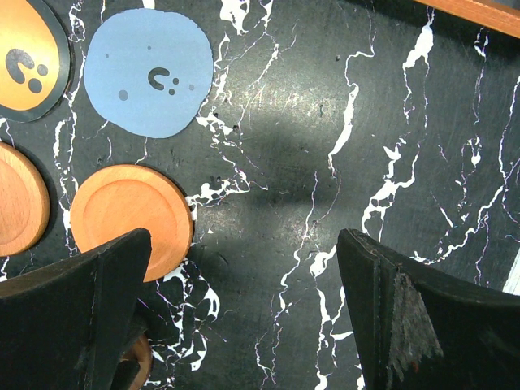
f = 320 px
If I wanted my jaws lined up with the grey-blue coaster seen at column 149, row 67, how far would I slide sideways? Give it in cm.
left by 6.4cm

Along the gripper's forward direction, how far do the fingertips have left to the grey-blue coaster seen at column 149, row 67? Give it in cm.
approximately 12.1cm

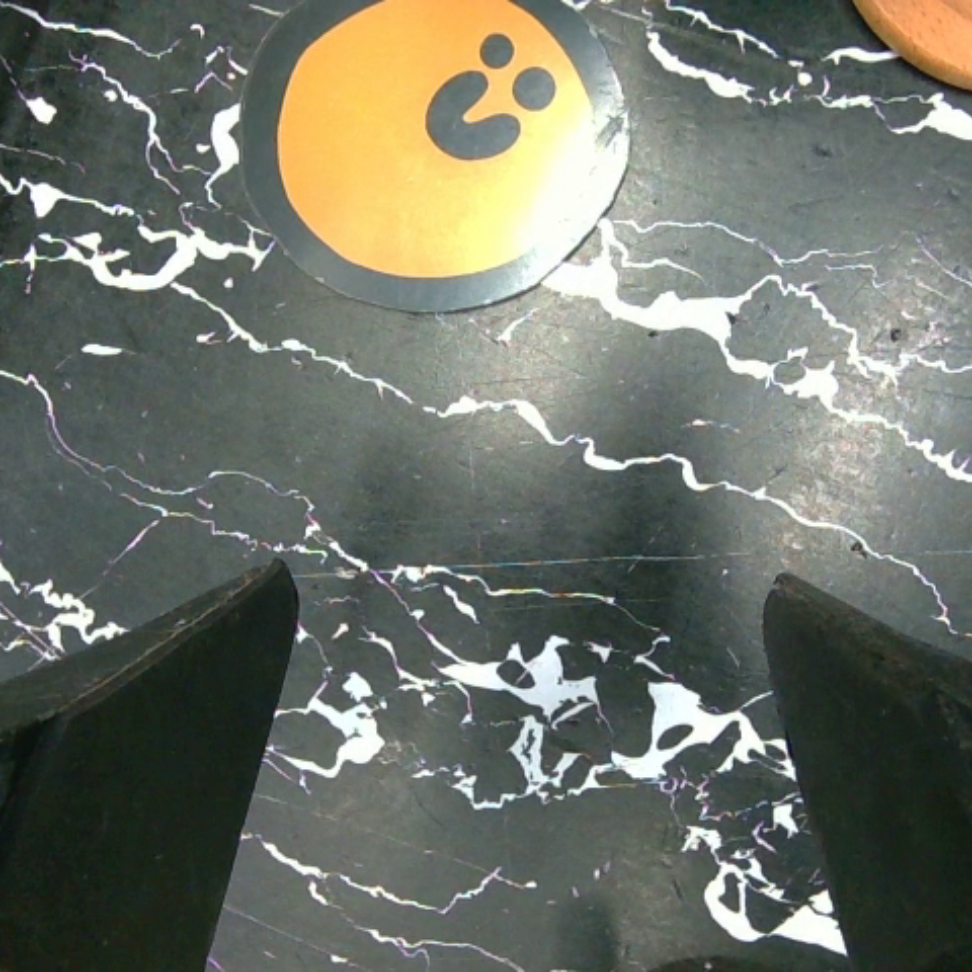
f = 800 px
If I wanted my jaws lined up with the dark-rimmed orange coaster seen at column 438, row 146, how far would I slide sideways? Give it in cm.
left by 2.1cm

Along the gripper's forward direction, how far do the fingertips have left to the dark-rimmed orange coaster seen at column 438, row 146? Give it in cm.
approximately 10.0cm

